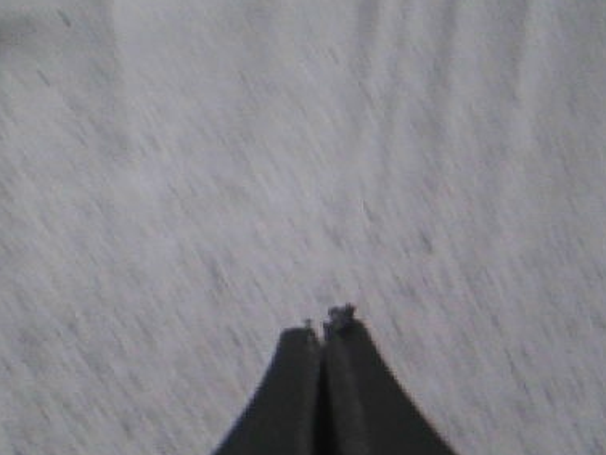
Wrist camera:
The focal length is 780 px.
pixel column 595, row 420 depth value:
197mm
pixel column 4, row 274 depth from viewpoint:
249mm
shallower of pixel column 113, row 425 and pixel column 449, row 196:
Pixel column 113, row 425
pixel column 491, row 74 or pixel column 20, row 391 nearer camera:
Pixel column 20, row 391
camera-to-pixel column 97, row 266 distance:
252mm
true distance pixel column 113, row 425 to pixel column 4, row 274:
75mm
